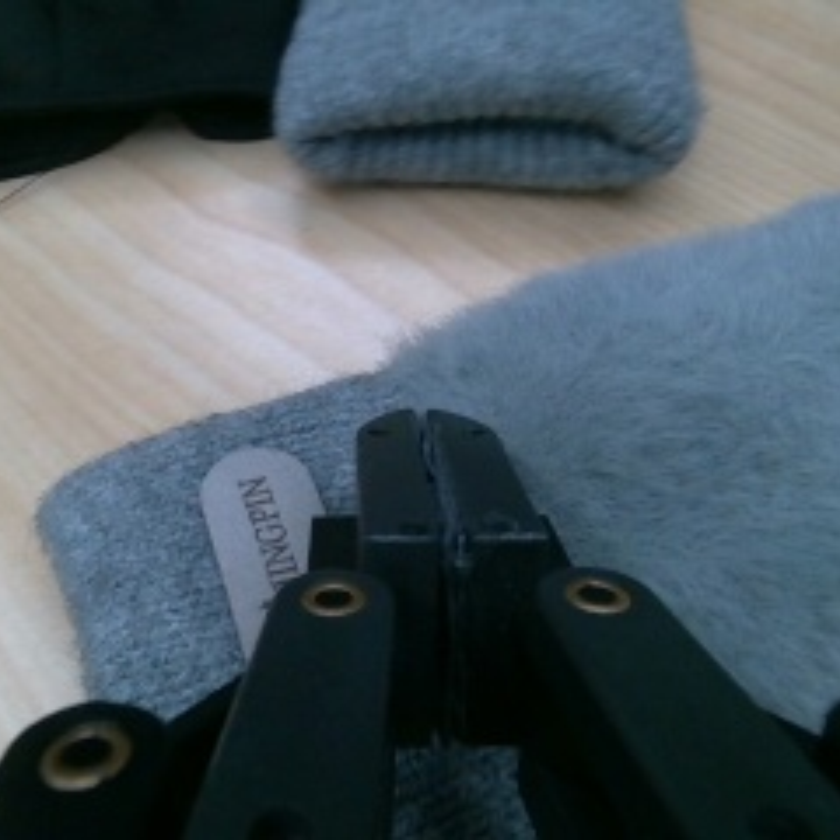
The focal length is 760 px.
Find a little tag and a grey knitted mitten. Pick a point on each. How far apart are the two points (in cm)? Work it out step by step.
Little tag: at (260, 498), depth ~ 11.4 cm
Grey knitted mitten: at (488, 92), depth ~ 14.6 cm
Gap across the image ~ 8.4 cm
Depth gap = 14.6 - 11.4 = 3.2 cm
Distance = sqrt(gap across the image**2 + depth gap**2) = sqrt(8.4**2 + 3.2**2) = 9.0 cm
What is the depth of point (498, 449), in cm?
9.5
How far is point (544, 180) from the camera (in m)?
0.163
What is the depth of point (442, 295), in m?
0.160
